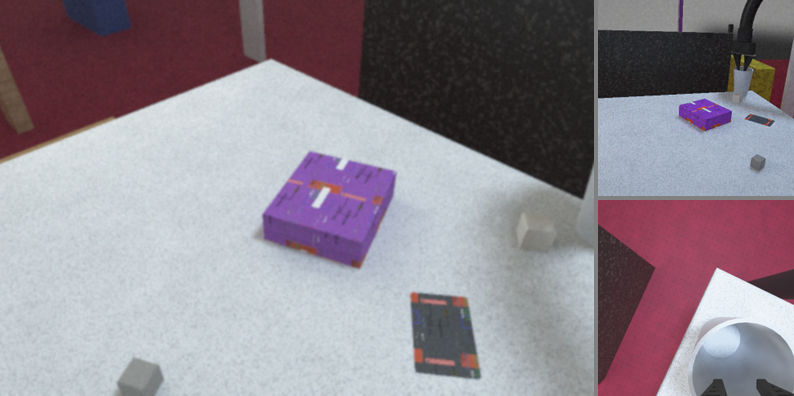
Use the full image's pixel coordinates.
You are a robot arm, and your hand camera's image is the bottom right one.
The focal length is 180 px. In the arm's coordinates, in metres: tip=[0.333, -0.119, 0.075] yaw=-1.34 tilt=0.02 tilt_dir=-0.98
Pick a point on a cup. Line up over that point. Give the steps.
Cup: at (743, 361)
Spot straight below the gripper: (719, 346)
Gap right in the picture ≈ 0.023 m
Gap up in the picture ≈ -0.008 m
Picture right, in the arm's axes = (cos(yaw), sin(yaw)) = (cos(-1.34), sin(-1.34)) = (0.229, -0.973)
Picture up, in the arm's axes = (-sin(yaw), cos(yaw)) = (0.973, 0.229)
Move = gap right · picture right + gap up · picture up = 0.023 · (0.229, -0.973) + (-0.008) · (0.973, 0.229) = (-0.003, -0.024) m
Target = tip + move = (0.333, -0.119) + (-0.003, -0.024) = (0.330, -0.143) m
Length of the move = √((-0.003)² + (-0.024)²) = 0.024 m
Already lined up (within 0.02 m)? 0.024 ≥ 0.02, so no
